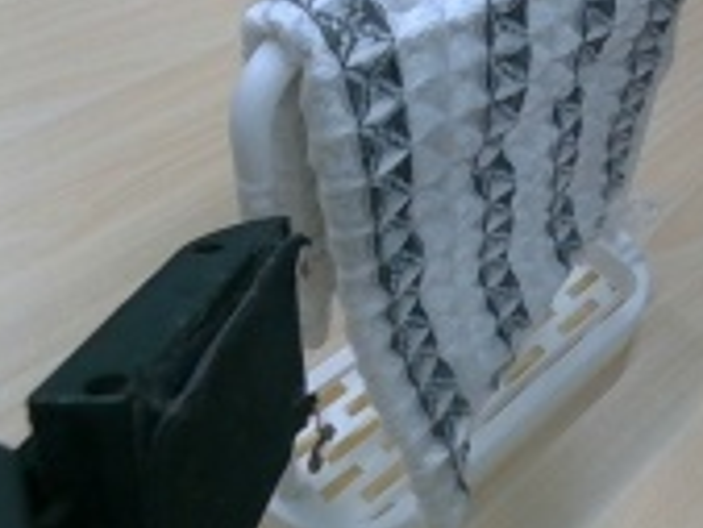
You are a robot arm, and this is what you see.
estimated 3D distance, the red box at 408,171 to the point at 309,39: No red box in this image.
distance from camera to the point at 93,31: 47cm.
distance from camera to the point at 484,376: 23cm.
camera depth of the textured cloth at 492,122: 19cm.
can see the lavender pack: 0.
